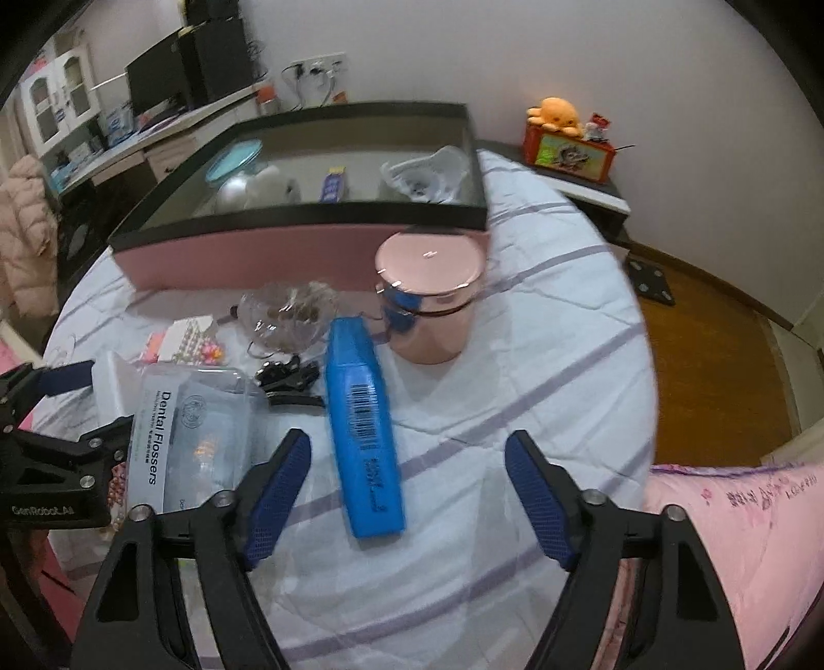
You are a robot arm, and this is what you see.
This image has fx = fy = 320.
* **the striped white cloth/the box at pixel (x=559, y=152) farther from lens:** the box
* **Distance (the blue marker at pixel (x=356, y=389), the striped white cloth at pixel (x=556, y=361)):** 0.10 m
